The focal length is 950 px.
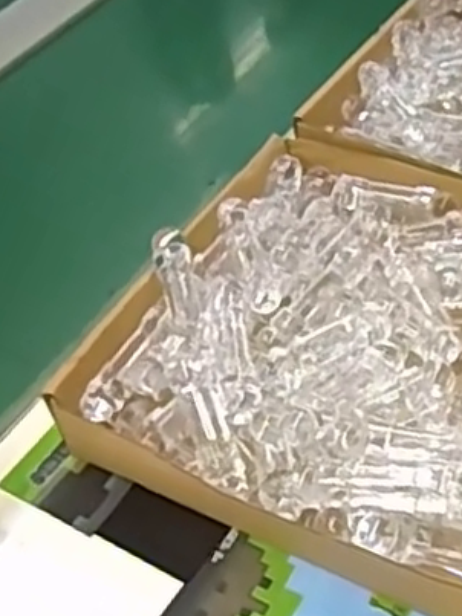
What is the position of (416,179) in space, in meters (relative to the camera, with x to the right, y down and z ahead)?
(0.129, -0.089, 0.643)

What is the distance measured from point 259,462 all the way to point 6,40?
24.01 inches

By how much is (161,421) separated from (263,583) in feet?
0.339

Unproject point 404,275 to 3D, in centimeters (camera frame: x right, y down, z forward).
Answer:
(10.9, -2.0, 58.6)

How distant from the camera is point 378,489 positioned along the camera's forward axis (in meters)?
0.474

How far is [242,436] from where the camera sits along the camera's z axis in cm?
51.4

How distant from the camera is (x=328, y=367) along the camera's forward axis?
0.523 meters

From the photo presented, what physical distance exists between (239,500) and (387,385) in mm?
102

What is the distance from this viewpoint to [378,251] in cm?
57.7

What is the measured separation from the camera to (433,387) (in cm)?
52.2

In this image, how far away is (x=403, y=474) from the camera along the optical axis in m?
0.478

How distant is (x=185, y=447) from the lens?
523mm

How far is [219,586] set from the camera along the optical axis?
0.501m

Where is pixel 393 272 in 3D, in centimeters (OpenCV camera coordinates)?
(10.3, -2.2, 58.7)

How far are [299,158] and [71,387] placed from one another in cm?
23.9

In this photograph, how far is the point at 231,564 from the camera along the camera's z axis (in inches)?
20.08

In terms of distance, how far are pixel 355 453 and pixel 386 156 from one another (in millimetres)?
257

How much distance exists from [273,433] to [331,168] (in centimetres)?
23.1
